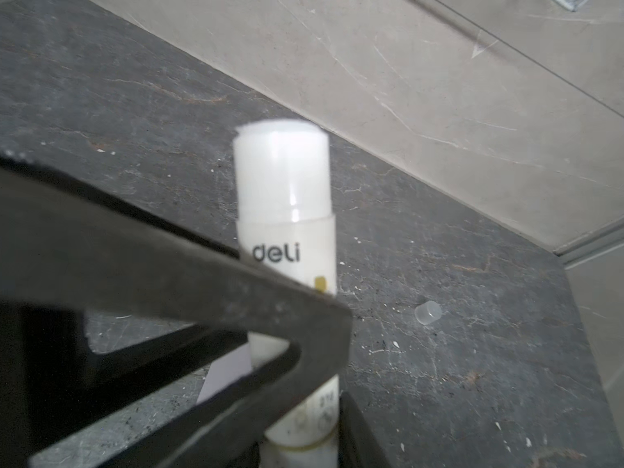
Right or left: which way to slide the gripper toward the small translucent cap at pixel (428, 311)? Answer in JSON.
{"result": "right"}

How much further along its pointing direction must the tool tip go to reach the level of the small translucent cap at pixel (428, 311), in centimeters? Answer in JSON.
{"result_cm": 23.7}

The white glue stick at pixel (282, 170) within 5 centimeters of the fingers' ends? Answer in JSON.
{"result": false}

